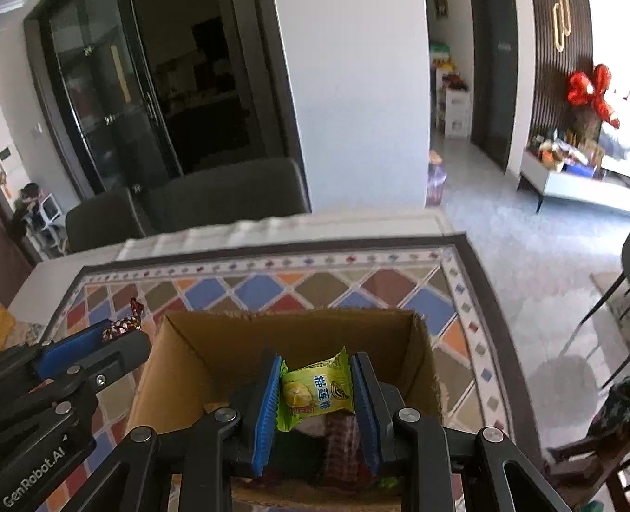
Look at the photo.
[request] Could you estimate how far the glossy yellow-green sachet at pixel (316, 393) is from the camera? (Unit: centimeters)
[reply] 10.9 cm
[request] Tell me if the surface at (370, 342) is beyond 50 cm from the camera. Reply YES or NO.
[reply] NO
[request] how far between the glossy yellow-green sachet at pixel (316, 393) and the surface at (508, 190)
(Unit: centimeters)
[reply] 254.5 cm
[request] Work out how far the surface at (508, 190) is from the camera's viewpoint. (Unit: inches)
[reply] 77.7 in
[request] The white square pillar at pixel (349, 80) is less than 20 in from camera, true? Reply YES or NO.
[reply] NO
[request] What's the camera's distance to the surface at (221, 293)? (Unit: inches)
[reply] 18.5 in
